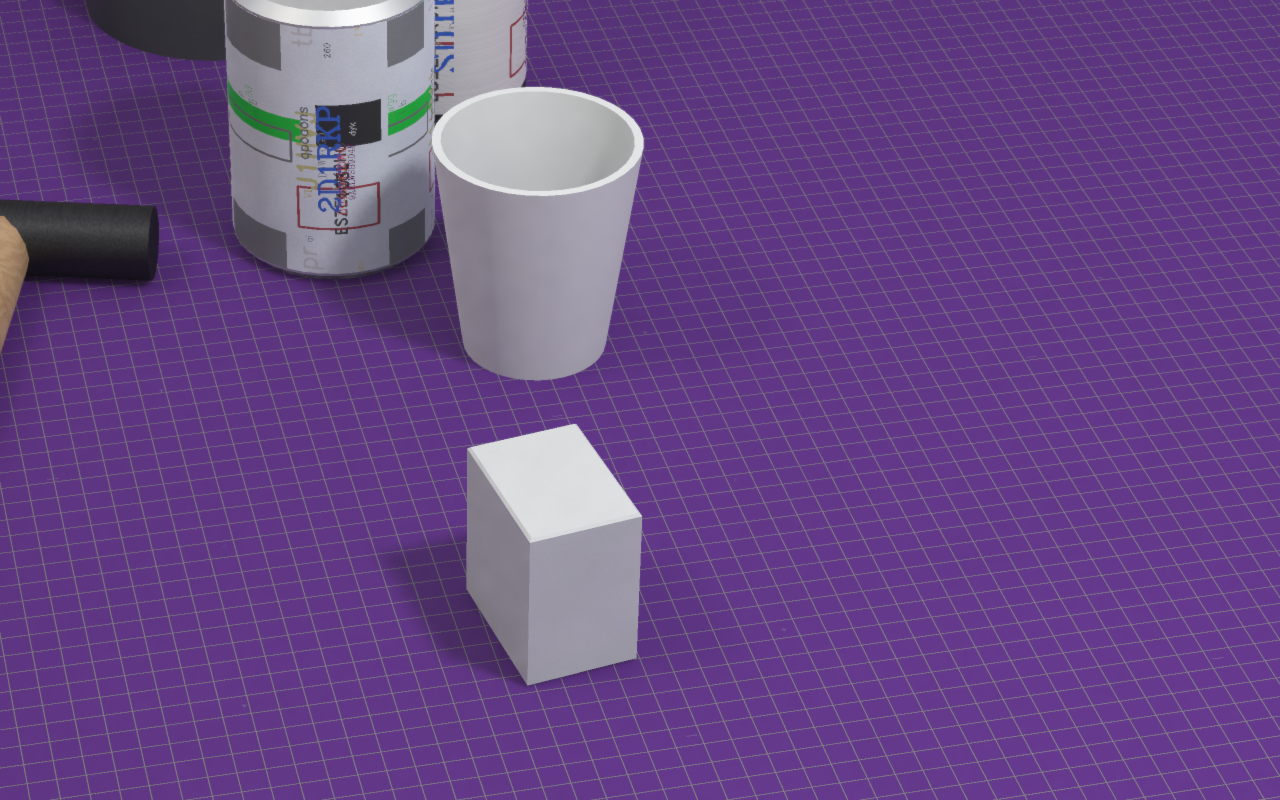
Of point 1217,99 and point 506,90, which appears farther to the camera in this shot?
point 1217,99

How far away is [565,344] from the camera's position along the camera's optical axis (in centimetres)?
122.1

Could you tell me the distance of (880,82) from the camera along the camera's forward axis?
1.408m

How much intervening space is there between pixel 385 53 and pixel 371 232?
0.236 feet

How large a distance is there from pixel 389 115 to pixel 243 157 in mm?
58

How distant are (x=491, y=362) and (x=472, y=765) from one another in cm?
20.8

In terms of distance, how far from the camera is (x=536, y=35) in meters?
1.430

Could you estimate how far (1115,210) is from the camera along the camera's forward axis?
133.4 cm

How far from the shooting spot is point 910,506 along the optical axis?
1176mm

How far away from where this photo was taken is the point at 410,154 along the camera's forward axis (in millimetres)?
1260

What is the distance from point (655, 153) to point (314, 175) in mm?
164

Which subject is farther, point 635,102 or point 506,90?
point 635,102

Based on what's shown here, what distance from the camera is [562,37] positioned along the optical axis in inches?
56.29

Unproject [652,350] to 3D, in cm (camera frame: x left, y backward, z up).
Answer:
(-0.4, -124.7, 1.7)

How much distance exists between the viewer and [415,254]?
4.243ft

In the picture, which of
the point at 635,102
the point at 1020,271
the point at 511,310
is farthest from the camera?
the point at 635,102

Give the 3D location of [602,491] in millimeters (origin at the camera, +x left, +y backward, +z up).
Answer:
(11, -1081, -28)
